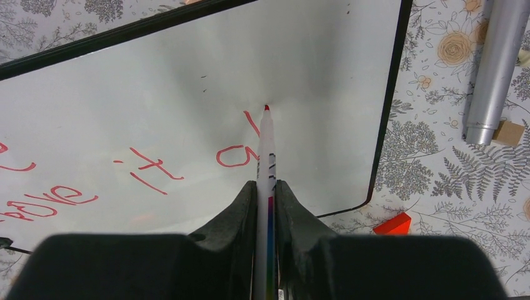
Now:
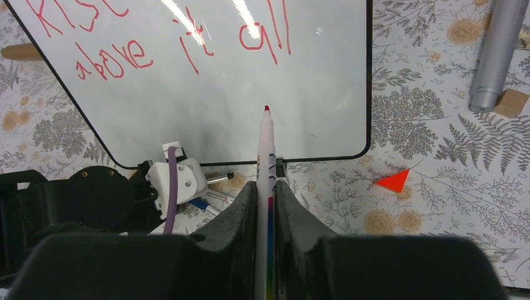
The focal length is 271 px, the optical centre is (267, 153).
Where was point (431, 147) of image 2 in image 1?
[427, 184]
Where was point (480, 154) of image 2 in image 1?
[474, 185]
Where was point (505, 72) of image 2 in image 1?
[502, 105]
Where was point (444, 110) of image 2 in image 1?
[438, 143]
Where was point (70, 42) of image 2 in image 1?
out of view
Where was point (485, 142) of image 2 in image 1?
[478, 173]
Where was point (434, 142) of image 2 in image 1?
[429, 179]
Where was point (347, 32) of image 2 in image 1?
[352, 137]
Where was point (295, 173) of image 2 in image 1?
hidden
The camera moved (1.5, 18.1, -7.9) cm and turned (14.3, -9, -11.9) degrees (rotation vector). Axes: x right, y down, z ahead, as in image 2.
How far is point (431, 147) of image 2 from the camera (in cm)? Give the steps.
In image 1: (427, 184)
Lens distortion: small
Without the rotation = (427, 184) rotated by (-14.3, 9, 11.9) degrees = (488, 310)
Shift in y = 310 - 147 = 163 px
Pixels from centre = 310 - 153 = 157 px
Depth = (focal length × move down - pixels from centre × move ahead) / shift = (271 × 18.1 - 157 × (-7.9)) / 163 = (4905.1 - (-1240.3)) / 163 = 6145.4 / 163 = 37.7 cm
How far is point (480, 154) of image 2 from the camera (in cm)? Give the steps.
In image 1: (474, 185)
Lens distortion: small
Without the rotation = (474, 185) rotated by (-14.3, 9, 11.9) degrees = (554, 328)
Shift in y = 328 - 154 = 174 px
Pixels from centre = 328 - 153 = 175 px
Depth = (focal length × move down - pixels from centre × move ahead) / shift = (271 × 18.1 - 175 × (-7.9)) / 174 = (4905.1 - (-1382.5)) / 174 = 6287.6 / 174 = 36.1 cm
